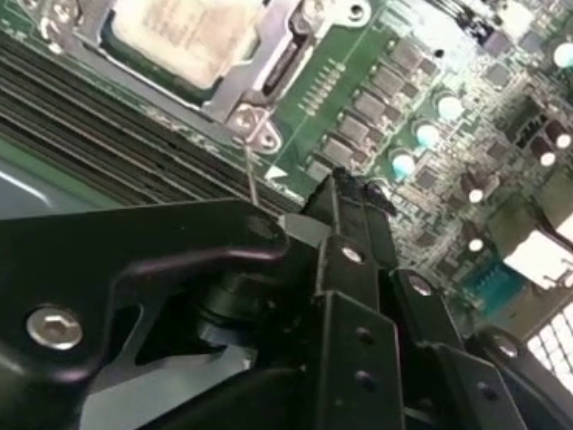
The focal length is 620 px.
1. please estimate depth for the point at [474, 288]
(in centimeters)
The depth is 25.4 cm.
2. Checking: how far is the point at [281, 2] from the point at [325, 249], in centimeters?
They're about 11.2 cm apart.
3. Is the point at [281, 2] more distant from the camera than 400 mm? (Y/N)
N
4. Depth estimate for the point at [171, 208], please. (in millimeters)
About 104 mm from the camera.
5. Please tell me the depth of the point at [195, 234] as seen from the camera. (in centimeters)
It's 10.0 cm away.
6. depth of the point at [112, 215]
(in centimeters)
9.4 cm, roughly.
